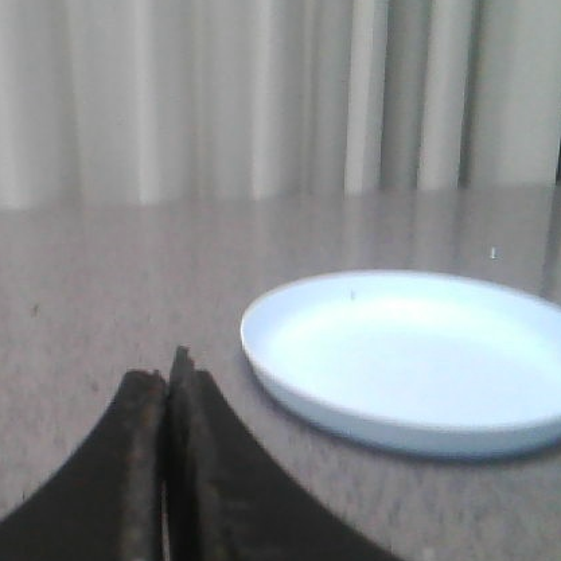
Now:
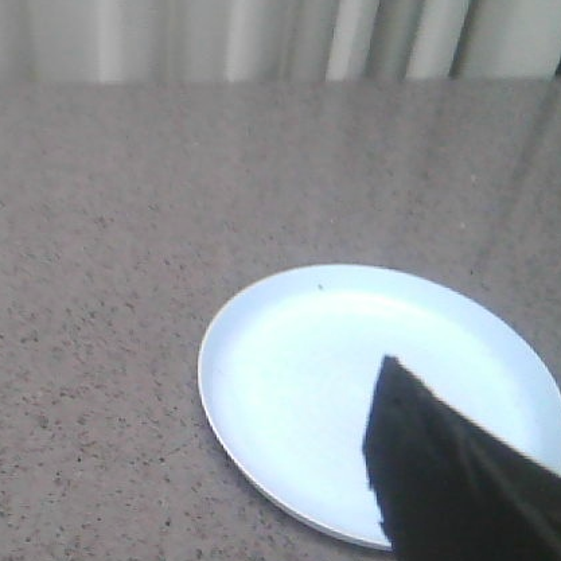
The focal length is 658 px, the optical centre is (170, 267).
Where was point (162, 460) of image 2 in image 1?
hidden
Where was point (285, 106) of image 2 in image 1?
[308, 206]
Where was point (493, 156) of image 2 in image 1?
[507, 224]
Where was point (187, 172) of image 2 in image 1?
[221, 243]
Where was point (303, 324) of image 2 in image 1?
[339, 323]
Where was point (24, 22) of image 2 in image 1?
[76, 155]
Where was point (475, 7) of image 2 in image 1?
[470, 129]
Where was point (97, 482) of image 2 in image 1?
hidden
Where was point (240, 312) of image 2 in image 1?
[276, 306]
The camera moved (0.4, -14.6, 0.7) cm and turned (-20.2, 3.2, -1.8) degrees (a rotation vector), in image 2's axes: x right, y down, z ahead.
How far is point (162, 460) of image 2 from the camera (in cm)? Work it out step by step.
Match in image 1: hidden, so can't triangulate
Depth by eye ~ 33.0 cm
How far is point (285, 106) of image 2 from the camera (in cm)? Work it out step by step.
Match in image 1: (308, 206)
Lens distortion: small
Without the rotation = (308, 206) rotated by (20.2, -3.2, 1.8) degrees = (287, -40)
Disparity in y = -40 - 106 = -146 px
Pixels from centre = -40 - 267 = -307 px
Depth = (focal length * move down - pixels from centre * move ahead) / disparity = (658 * (-14.6) - (-307) * 0.7) / (-146) = (-9606.8 - (-214.9)) / (-146) = -9391.9 / (-146) = 64.3 cm
